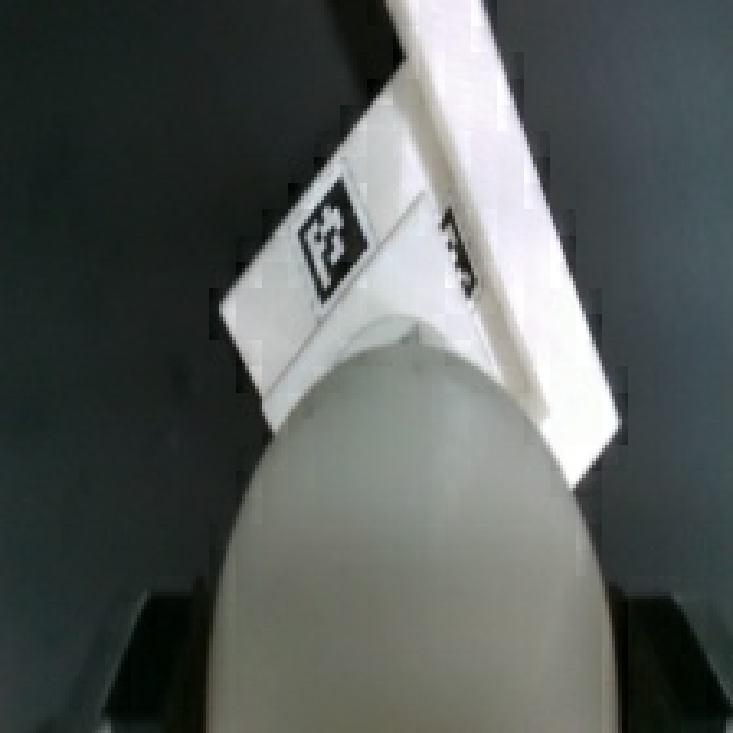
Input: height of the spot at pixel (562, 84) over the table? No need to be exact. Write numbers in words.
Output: Zero centimetres
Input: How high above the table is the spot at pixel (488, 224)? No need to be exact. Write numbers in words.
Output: Three centimetres
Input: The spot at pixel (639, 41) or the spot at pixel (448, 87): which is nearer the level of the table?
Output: The spot at pixel (639, 41)
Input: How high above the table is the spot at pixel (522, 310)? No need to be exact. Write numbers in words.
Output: Three centimetres
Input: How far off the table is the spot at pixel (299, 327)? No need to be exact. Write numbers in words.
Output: Two centimetres
